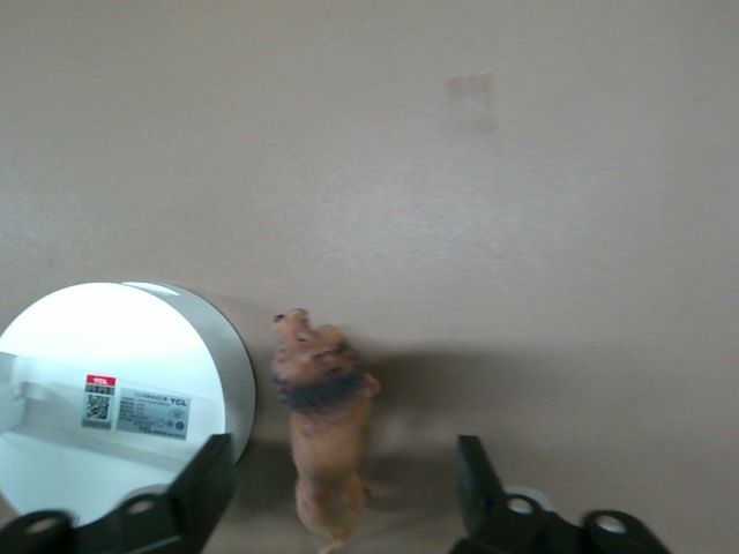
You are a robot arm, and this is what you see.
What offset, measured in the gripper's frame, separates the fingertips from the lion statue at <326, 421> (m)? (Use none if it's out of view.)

Left: 0.007 m, up: 0.010 m, forward: 0.003 m.

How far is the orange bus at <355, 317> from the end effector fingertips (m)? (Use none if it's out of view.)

none

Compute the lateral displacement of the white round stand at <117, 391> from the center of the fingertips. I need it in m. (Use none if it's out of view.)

Left: 0.109 m.

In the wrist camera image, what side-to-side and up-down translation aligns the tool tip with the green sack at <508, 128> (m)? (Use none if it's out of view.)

none

